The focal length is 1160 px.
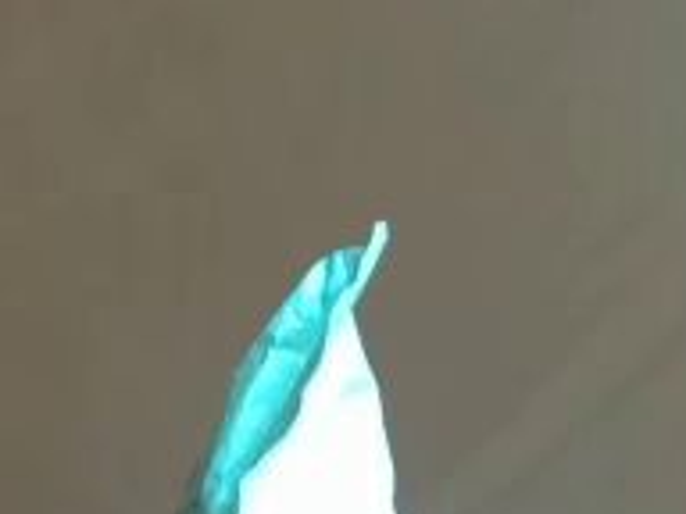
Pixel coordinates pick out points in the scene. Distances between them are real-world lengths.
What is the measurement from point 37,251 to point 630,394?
192 millimetres

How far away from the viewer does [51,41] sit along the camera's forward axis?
0.357m

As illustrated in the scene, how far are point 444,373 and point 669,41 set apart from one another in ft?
0.337

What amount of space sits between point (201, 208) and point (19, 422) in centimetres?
10.8

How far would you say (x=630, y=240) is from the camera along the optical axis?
0.941 ft

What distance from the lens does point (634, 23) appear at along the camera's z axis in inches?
10.99

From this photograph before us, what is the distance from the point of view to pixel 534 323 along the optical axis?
301mm

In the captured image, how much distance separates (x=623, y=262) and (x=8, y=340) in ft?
0.676

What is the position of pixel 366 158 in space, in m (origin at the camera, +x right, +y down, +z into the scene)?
(0.006, -0.026, 0.316)

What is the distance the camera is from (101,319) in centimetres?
36.5

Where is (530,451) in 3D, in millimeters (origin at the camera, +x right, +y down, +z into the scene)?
(50, 52, 307)

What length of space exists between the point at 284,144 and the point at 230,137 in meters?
0.017

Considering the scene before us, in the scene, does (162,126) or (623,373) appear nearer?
(623,373)

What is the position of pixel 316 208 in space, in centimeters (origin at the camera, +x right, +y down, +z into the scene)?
(-0.8, -1.3, 32.5)

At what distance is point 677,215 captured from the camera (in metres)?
0.281

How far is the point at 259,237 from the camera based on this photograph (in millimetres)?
335

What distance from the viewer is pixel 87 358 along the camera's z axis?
37.0 centimetres

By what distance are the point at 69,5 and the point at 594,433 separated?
7.76 inches

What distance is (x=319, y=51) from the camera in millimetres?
318
